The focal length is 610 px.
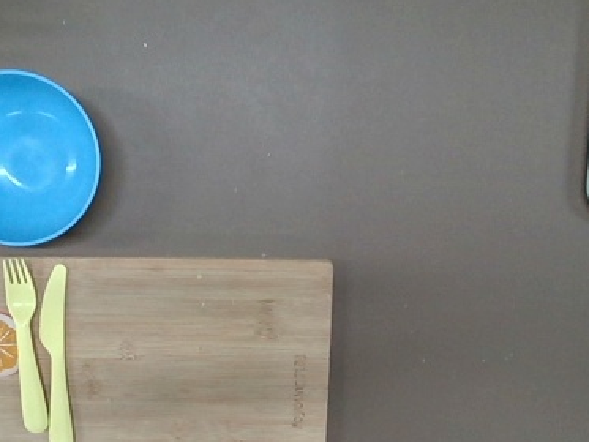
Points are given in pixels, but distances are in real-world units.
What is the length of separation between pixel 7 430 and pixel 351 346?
0.32 metres

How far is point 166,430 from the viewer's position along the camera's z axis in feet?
1.73

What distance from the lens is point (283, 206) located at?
538mm

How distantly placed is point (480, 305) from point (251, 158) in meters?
0.24

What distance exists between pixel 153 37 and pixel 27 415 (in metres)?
0.35

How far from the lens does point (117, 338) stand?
0.52 m

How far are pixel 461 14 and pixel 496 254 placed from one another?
0.21m

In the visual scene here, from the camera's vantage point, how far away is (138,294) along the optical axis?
515 mm

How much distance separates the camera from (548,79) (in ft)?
1.82

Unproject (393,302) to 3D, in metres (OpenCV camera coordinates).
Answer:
(0.088, 0.073, 0.555)

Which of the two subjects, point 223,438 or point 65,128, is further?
point 223,438

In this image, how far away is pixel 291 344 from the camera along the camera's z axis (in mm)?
533

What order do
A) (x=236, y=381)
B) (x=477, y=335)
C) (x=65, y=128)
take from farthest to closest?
(x=477, y=335), (x=236, y=381), (x=65, y=128)

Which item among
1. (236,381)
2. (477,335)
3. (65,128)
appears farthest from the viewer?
(477,335)

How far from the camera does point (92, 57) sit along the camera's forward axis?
0.51 m

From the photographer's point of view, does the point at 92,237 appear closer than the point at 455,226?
Yes

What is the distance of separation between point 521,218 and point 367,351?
0.18 meters

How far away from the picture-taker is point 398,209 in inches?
21.64

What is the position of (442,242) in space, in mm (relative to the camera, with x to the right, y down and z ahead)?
(129, 20, 556)

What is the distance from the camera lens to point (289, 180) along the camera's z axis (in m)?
0.54

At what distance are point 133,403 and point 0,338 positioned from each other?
0.13 m

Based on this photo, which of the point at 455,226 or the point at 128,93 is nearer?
the point at 128,93

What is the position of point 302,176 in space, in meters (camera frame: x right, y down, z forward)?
(0.006, -0.038, 0.538)
